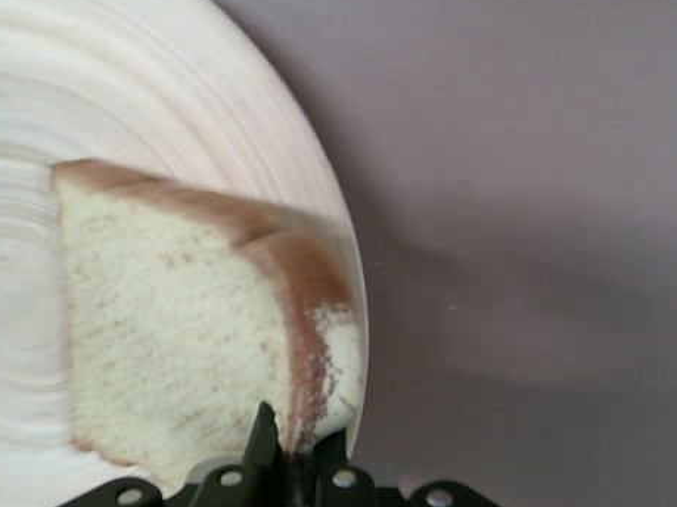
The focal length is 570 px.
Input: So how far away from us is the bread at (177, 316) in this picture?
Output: It's roughly 7.8 inches from the lens.
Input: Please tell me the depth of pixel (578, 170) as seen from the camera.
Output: Depth: 8.3 inches.
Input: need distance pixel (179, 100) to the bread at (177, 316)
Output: Roughly 3.1 inches.
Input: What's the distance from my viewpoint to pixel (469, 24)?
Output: The depth is 8.0 inches.
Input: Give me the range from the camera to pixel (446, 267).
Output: I'd estimate 8.9 inches.
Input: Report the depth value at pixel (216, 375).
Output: Depth: 7.4 inches.
